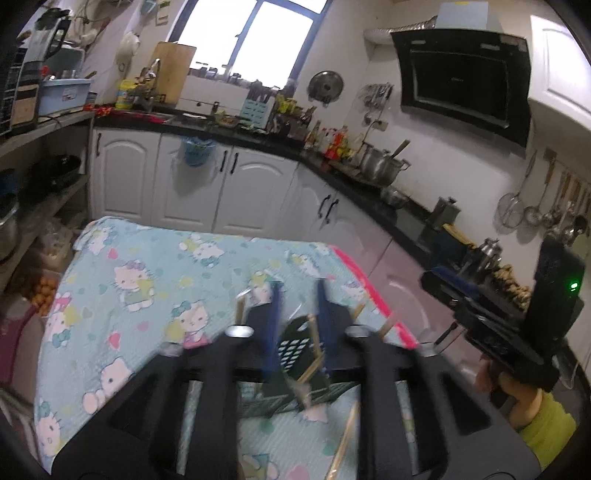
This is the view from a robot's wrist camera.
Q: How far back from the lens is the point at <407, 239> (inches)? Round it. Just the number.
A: 26
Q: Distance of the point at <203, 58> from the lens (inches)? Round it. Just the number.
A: 49
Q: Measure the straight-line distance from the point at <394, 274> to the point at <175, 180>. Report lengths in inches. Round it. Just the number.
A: 46
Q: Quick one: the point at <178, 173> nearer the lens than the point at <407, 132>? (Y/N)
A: Y.
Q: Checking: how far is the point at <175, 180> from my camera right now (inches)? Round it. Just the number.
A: 44
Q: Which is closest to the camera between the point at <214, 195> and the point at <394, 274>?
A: point at <394, 274>
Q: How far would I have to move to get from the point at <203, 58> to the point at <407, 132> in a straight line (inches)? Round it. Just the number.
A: 62
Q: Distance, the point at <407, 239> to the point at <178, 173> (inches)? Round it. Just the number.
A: 45
